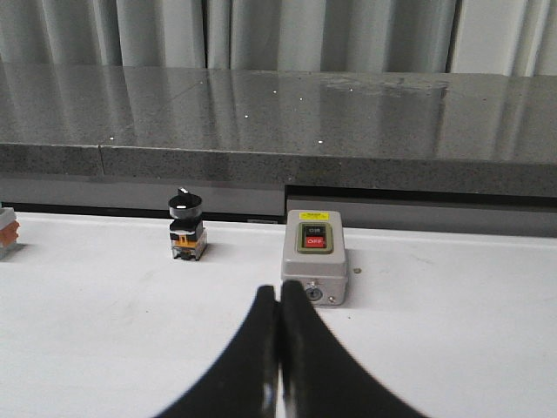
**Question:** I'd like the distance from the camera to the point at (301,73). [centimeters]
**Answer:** 102.3

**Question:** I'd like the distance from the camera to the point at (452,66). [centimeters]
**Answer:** 103.7

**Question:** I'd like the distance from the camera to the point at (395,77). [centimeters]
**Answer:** 96.5

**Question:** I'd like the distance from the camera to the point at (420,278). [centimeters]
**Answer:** 43.7

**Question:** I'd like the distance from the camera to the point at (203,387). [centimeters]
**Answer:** 6.8

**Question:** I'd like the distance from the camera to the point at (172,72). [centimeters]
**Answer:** 101.4

